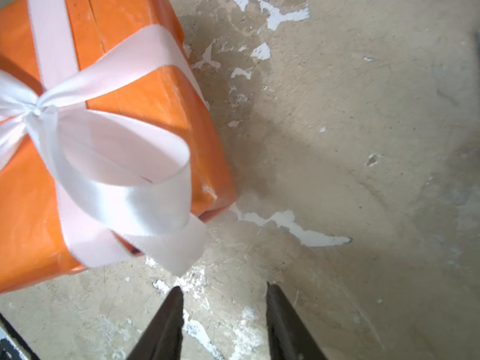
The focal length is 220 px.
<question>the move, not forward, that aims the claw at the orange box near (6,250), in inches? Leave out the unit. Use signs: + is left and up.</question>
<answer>(+3.7, +0.6)</answer>
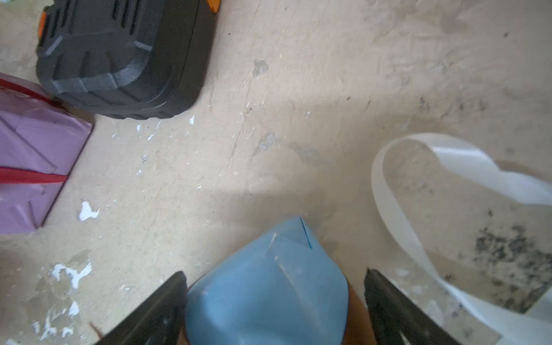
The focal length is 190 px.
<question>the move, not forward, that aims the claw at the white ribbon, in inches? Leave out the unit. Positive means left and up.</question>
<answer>(-5.1, +1.4)</answer>
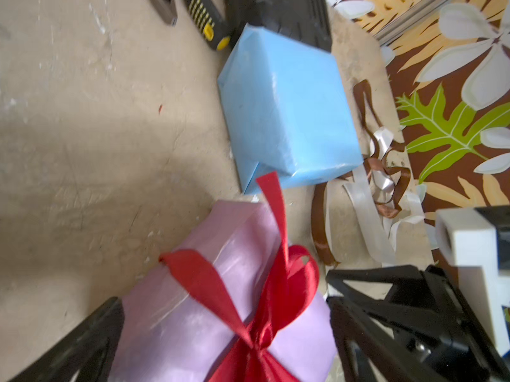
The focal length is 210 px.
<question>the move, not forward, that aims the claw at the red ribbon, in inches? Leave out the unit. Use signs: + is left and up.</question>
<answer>(-0.6, -1.9)</answer>
